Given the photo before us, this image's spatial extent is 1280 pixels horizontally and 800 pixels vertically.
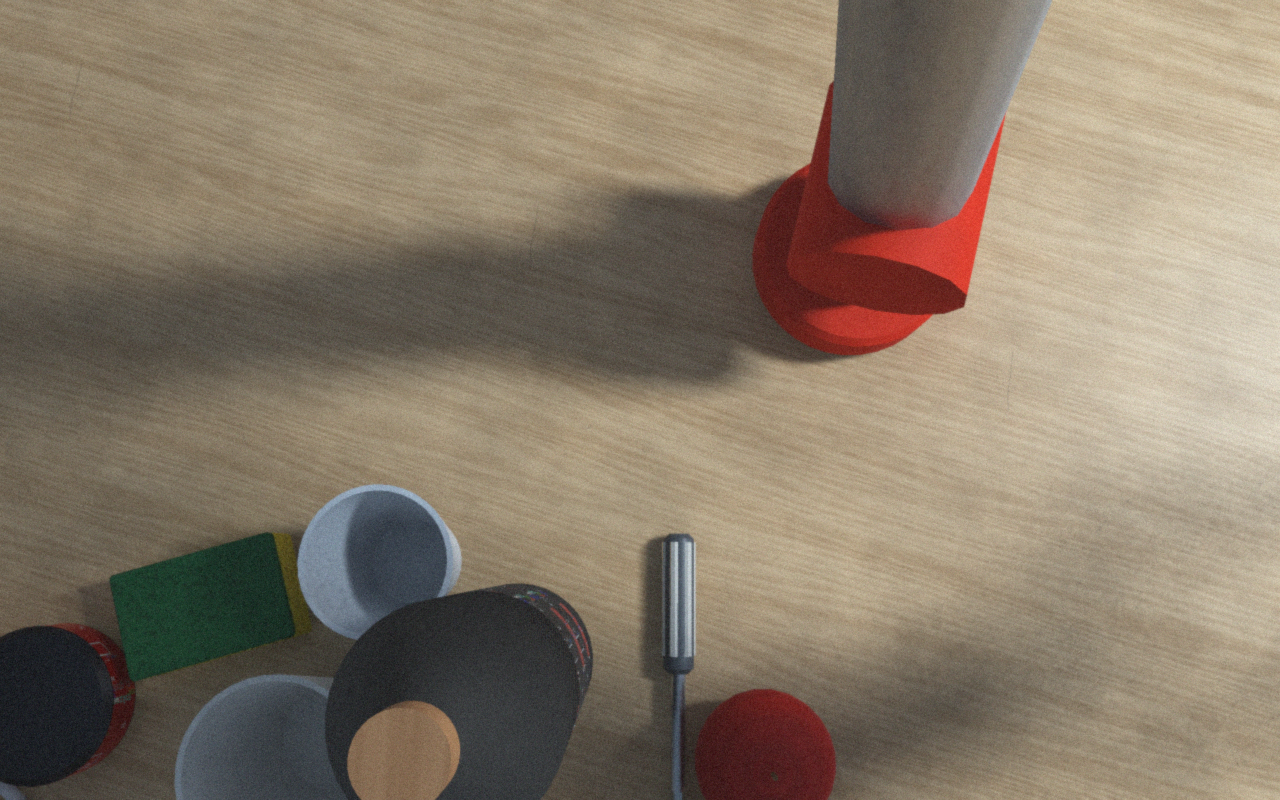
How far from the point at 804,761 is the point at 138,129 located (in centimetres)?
54.1

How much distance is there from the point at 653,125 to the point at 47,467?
1.366ft

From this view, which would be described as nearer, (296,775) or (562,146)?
(296,775)

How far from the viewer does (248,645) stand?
582mm

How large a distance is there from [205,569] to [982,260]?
48.5 cm

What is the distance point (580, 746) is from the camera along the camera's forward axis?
0.61m

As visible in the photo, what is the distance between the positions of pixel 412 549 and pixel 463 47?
1.025 ft

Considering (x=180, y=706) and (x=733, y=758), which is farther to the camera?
(x=180, y=706)

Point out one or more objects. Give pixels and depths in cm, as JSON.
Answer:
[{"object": "sponge", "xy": [209, 604], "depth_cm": 58.5}, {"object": "screwdriver", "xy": [678, 642], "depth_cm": 60.2}]

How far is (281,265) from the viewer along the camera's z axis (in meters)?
0.65

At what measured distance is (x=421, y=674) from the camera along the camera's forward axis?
34.8 cm

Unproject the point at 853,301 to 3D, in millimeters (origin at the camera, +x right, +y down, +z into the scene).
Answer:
(111, -51, 559)

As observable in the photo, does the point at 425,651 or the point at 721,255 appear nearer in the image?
the point at 425,651

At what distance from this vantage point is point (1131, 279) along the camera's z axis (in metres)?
0.65

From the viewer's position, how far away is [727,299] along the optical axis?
2.131ft

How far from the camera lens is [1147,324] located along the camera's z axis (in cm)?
64.8

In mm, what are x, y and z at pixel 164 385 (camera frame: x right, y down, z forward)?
(-284, -9, 640)

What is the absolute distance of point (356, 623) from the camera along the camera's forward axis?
1.776 feet
